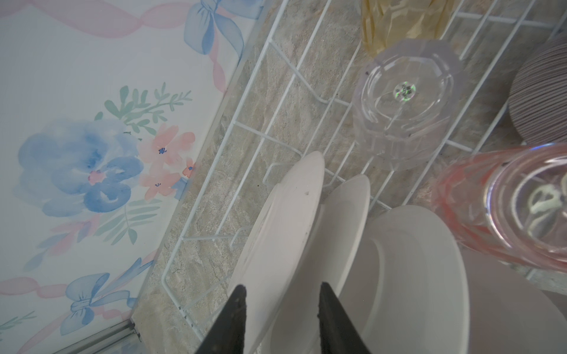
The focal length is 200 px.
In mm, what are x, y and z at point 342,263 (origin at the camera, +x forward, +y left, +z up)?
(106, -34, -41)

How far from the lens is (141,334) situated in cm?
44.8

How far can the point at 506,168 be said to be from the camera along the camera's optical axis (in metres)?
0.110

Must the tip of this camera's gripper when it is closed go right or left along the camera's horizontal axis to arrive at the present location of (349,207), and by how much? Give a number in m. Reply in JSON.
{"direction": "right", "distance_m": 0.049}

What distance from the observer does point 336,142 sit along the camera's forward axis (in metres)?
0.269

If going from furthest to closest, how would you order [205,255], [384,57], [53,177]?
1. [205,255]
2. [53,177]
3. [384,57]

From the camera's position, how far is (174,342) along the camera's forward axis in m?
0.393

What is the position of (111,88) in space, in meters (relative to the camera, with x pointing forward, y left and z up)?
(0.268, 0.226, 0.119)

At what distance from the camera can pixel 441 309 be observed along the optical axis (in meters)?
0.094

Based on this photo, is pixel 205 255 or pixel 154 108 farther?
pixel 205 255

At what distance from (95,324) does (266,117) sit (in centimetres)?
56.3

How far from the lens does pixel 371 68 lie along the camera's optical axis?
0.482 ft

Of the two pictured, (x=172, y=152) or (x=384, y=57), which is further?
(x=172, y=152)

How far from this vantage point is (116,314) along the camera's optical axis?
0.472 m

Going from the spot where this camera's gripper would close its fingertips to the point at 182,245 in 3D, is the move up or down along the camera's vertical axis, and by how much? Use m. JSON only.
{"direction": "down", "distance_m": 0.071}

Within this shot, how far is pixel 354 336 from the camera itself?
0.064 m

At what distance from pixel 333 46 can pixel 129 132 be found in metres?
0.330

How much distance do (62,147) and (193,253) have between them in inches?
9.63

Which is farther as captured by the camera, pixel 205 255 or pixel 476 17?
pixel 205 255

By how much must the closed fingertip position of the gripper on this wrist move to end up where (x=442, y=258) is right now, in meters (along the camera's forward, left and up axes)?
(0.015, -0.091, 0.011)

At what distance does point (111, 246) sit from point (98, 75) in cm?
28.7

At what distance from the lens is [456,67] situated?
0.410 ft

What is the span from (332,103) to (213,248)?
0.996ft

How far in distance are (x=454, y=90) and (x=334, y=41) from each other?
8.08 inches

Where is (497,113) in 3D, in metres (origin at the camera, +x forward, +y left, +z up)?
(0.195, -0.216, 0.063)

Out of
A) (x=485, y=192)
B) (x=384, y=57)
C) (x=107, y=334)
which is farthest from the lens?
(x=107, y=334)

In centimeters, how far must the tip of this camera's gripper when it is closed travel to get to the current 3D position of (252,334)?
2.2
